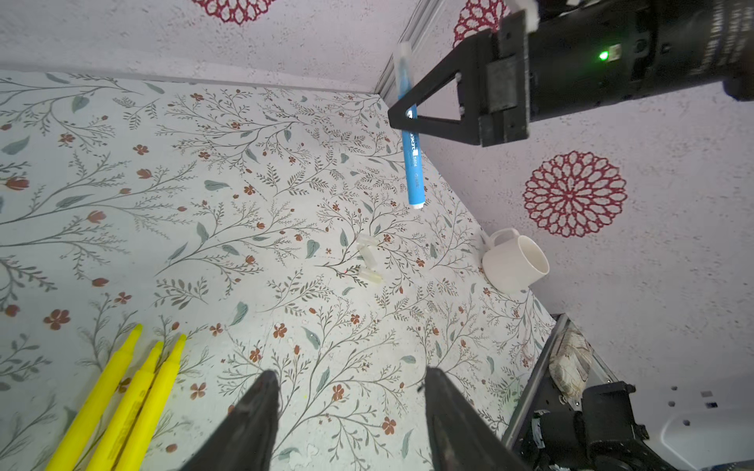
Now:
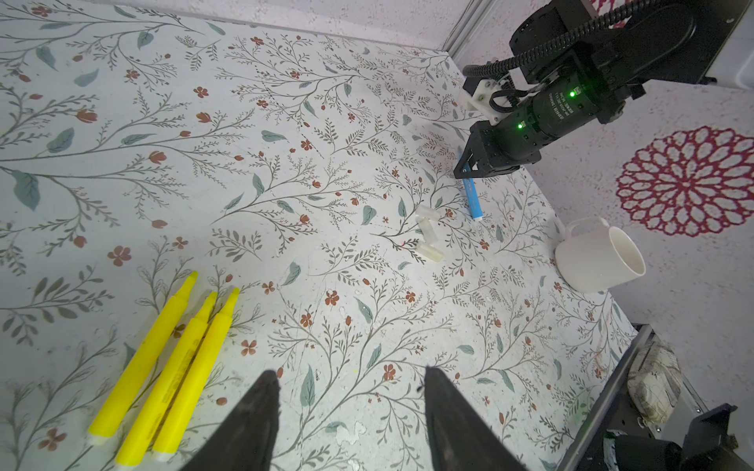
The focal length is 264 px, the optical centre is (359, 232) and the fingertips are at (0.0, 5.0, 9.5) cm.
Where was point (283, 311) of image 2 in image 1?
[232, 350]
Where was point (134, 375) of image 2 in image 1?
[77, 437]
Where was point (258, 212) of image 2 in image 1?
[203, 258]
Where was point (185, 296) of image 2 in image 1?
[130, 350]
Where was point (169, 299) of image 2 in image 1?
[113, 355]
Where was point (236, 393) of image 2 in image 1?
[186, 438]
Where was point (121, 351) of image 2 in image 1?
[61, 416]
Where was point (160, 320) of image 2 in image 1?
[103, 377]
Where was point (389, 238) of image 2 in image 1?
[332, 268]
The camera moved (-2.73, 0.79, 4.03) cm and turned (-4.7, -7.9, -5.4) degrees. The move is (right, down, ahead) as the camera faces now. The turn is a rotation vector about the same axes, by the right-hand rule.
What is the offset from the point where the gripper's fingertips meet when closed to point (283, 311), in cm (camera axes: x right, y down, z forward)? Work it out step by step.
Match in image 1: (232, 350)
Lens distortion: small, but non-square pixels can throw off triangulation
Estimated depth ≈ 25.8 cm
Right of the camera ≈ -7.4 cm
Down from the camera ≈ 7.2 cm
From the fingertips = (right, down, depth) - fingertips = (-7.4, 7.2, 25.8) - (0.0, 5.0, 9.5) = (-7.4, 2.2, 16.3) cm
Is that point where the fingertips would close? no
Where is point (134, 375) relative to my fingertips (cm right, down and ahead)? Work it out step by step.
Match in image 1: (77, 437)
Lens distortion: small, but non-square pixels can throw off triangulation
Estimated depth ≈ 19.0 cm
Right of the camera ≈ -16.1 cm
Down from the camera ≈ 9.6 cm
From the fingertips = (right, down, depth) - fingertips = (-16.1, 9.6, 19.0) - (0.0, 5.0, 9.5) = (-16.1, 4.6, 9.5) cm
Is that point where the fingertips would close? no
